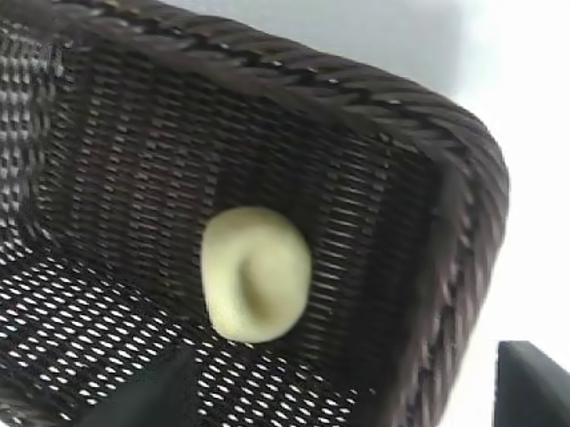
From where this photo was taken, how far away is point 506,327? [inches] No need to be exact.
12 inches

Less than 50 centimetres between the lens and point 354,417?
yes

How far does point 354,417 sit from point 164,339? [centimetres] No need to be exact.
10 centimetres

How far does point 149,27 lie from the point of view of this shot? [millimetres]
237 millimetres

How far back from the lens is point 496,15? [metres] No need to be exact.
0.29 metres

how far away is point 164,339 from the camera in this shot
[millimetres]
349 millimetres

